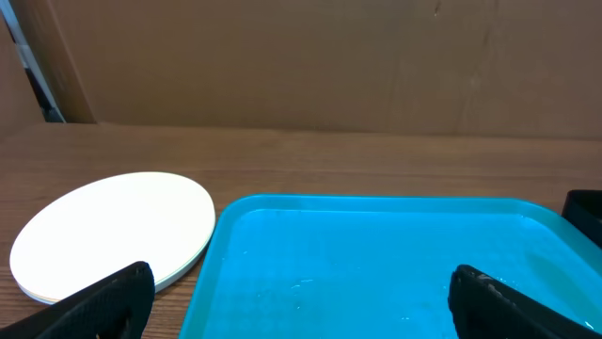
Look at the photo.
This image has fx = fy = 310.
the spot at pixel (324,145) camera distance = 0.546m.
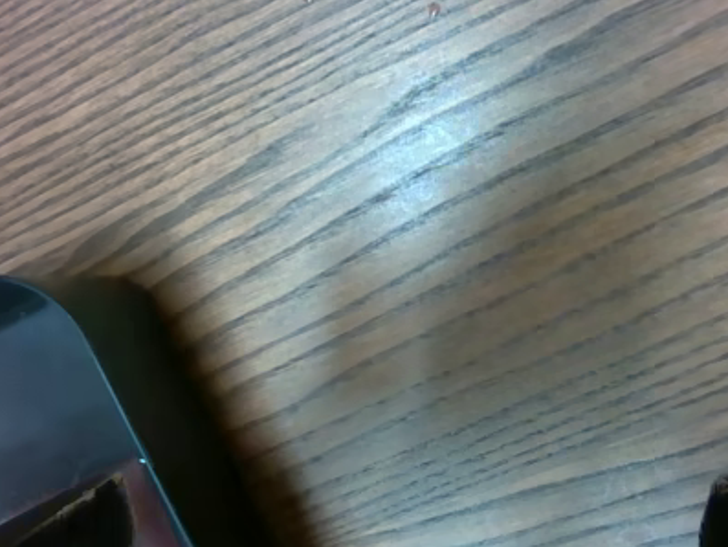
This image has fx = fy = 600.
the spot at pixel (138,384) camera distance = 0.157m.
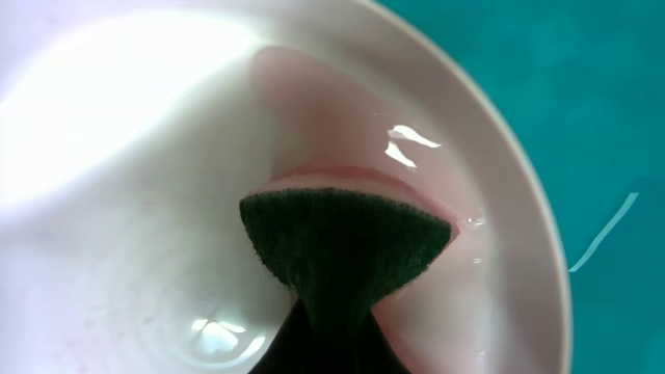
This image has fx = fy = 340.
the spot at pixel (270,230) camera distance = 0.078m.
